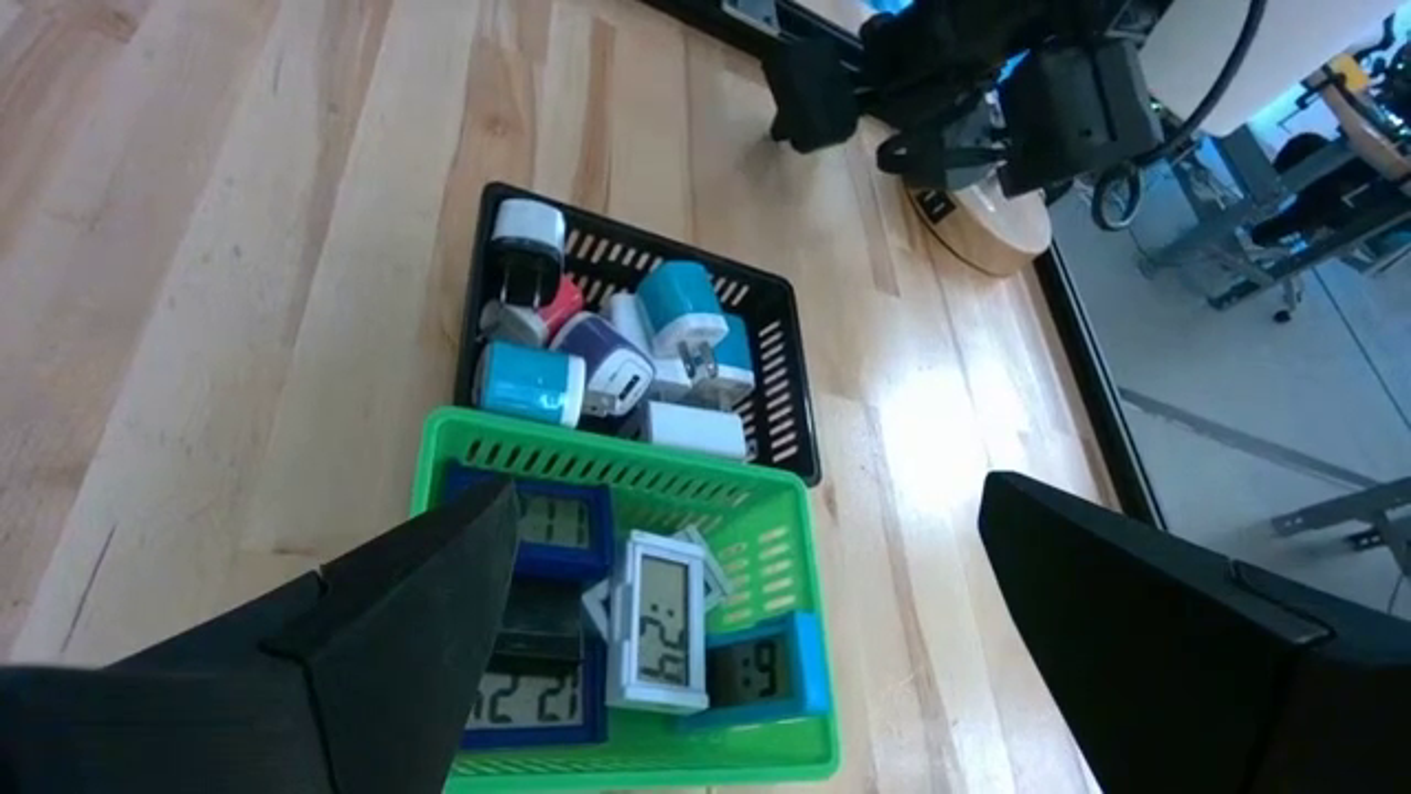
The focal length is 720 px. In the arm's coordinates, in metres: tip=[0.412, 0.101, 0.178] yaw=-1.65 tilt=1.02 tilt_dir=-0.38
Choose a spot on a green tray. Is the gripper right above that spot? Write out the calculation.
Green tray: pixel (677, 488)
Going straight down, the gripper lands at: (503, 710)
Offset right in the image ≈ 0.051 m
Offset up in the image ≈ 0.083 m
Image right, in the arm's axes = (cos(yaw), sin(yaw)) = (cos(-1.65), sin(-1.65)) = (-0.079, -0.997)
Image up, in the arm's axes = (-sin(yaw), cos(yaw)) = (0.997, -0.079)
Move = offset right * image right + offset up * image up = 0.051 * (-0.079, -0.997) + 0.083 * (0.997, -0.079) = (0.079, -0.057) m
Goal = tip + move = (0.412, 0.101) + (0.079, -0.057) = (0.491, 0.044) m
Length of the move = sqrt(0.079^2 + (-0.057)^2) = 0.097 m
Lined up (within 0.02 m)? 0.097 >= 0.02, so no
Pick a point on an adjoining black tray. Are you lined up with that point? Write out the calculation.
Adjoining black tray: pixel (614, 252)
Going straight down, the gripper lands at: (503, 710)
Offset right in the image ≈ 0.014 m
Offset up in the image ≈ 0.193 m
Image right, in the arm's axes = (cos(yaw), sin(yaw)) = (cos(-1.65), sin(-1.65)) = (-0.079, -0.997)
Image up, in the arm's axes = (-sin(yaw), cos(yaw)) = (0.997, -0.079)
Move = offset right * image right + offset up * image up = 0.014 * (-0.079, -0.997) + 0.193 * (0.997, -0.079) = (0.191, -0.029) m
Goal = tip + move = (0.412, 0.101) + (0.191, -0.029) = (0.603, 0.072) m
Length of the move = sqrt(0.191^2 + (-0.029)^2) = 0.193 m
Lined up (within 0.02 m)? 0.193 >= 0.02, so no
